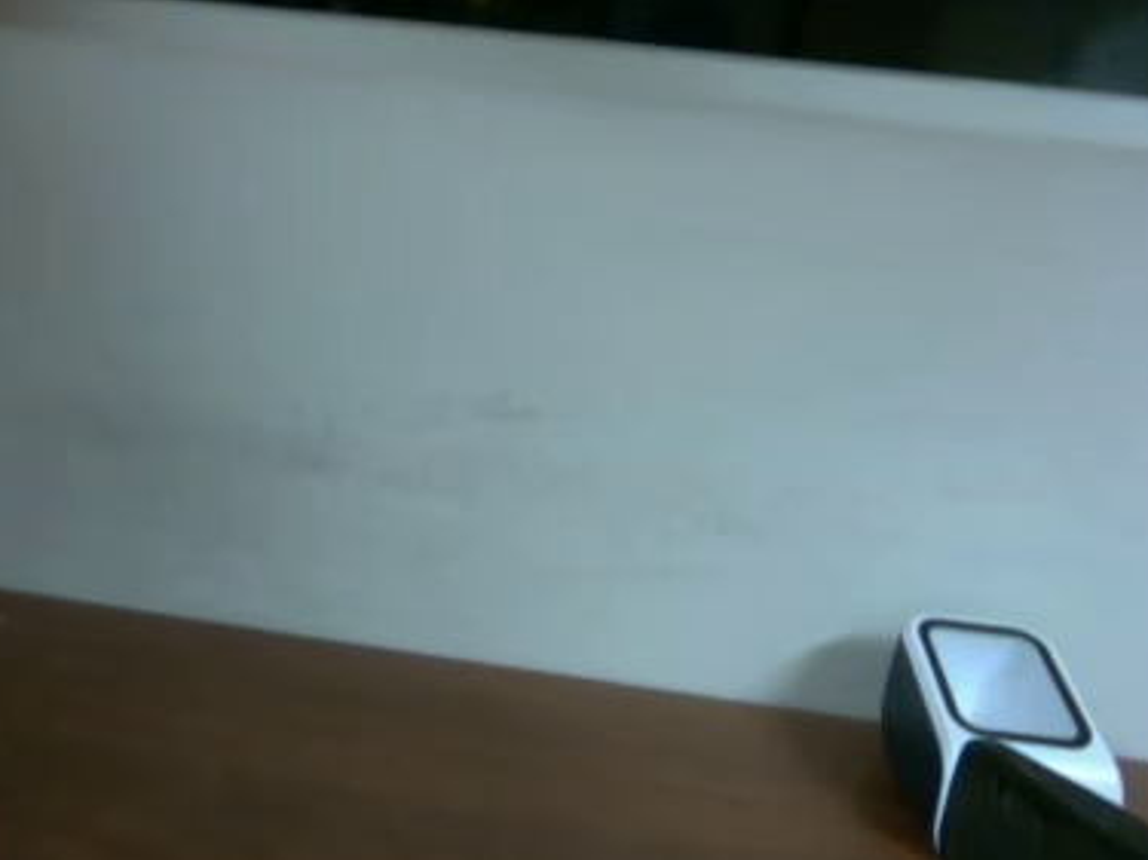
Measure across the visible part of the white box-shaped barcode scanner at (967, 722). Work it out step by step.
True span ≈ 10.0 cm
Endpoints: (885, 743), (1075, 696)
Span in the image = sqrt((1075 - 885)^2 + (743 - 696)^2) = 196 px
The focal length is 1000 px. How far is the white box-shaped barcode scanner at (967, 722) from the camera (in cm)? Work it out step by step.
Depth = focal length * true span / span in the image = 1000 * 10.0 / 196 = 51.0 cm
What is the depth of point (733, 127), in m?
0.55
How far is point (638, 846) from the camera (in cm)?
48.9
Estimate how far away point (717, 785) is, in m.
0.54
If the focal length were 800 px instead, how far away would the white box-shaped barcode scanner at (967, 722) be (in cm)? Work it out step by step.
Depth = focal length * true span / span in the image = 800 * 10.0 / 196 = 40.8 cm
